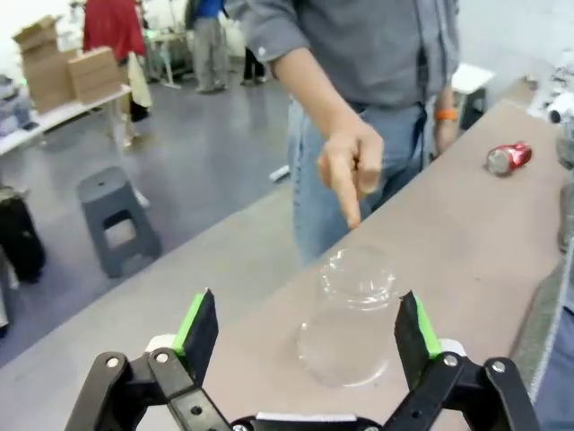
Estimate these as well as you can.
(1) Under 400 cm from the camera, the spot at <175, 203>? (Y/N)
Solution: Y
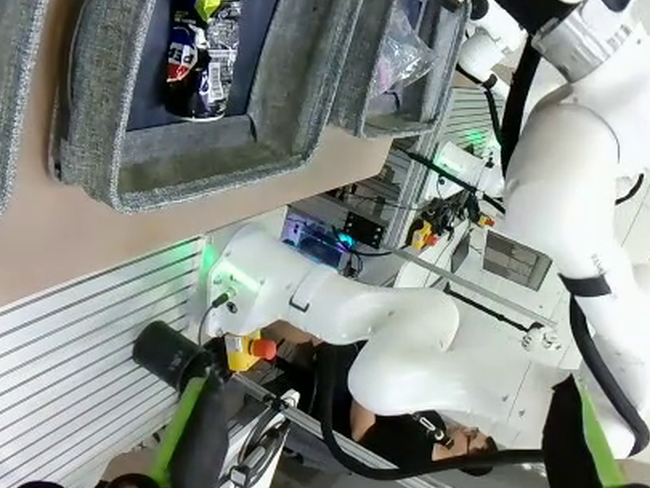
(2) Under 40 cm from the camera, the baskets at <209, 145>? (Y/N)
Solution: N
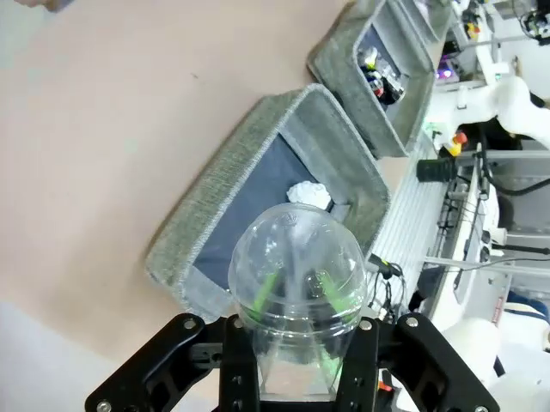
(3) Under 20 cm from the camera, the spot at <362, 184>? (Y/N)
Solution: N
